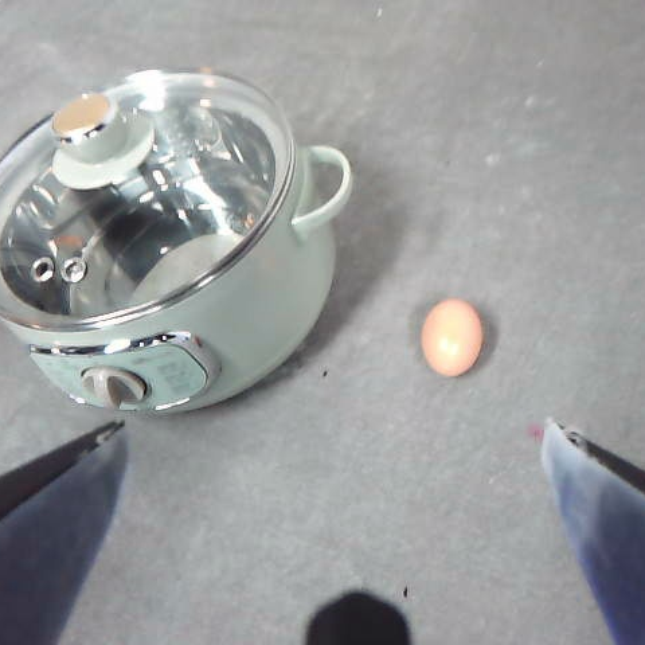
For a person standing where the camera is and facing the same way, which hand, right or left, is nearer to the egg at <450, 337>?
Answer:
Right.
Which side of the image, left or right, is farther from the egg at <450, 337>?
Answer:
Left.
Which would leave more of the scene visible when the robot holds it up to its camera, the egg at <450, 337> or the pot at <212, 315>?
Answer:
The egg.
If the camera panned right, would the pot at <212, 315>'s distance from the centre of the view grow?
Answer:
Yes.
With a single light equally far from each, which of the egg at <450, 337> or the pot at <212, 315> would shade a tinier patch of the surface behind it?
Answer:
The egg.
